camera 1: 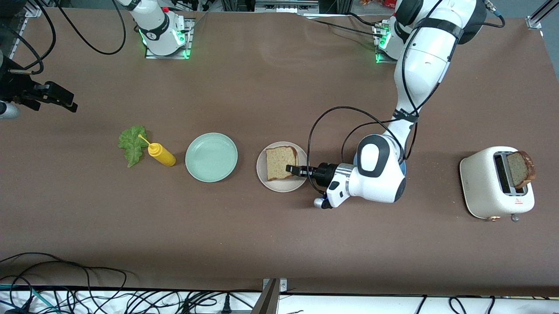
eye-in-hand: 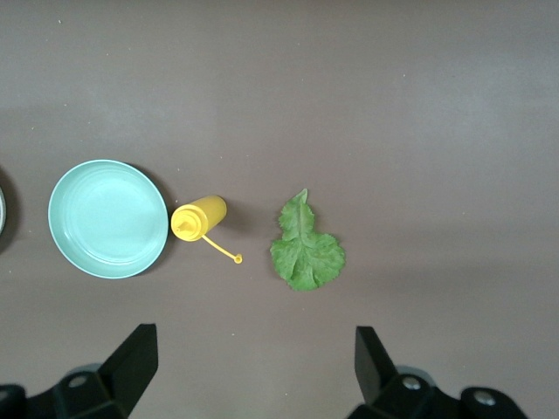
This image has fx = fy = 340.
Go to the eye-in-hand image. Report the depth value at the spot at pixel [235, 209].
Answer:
about 0.563 meters
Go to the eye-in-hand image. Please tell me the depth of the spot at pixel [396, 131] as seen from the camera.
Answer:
about 0.536 meters
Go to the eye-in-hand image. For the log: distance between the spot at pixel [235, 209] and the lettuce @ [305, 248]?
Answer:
about 0.134 meters
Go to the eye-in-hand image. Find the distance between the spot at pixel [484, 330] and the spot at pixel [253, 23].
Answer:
about 0.638 meters
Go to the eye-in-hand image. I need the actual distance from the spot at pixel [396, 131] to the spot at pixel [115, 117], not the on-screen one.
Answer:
about 0.452 meters
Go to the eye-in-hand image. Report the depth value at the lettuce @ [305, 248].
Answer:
about 0.559 meters
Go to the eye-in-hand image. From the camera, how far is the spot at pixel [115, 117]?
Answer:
about 0.545 meters
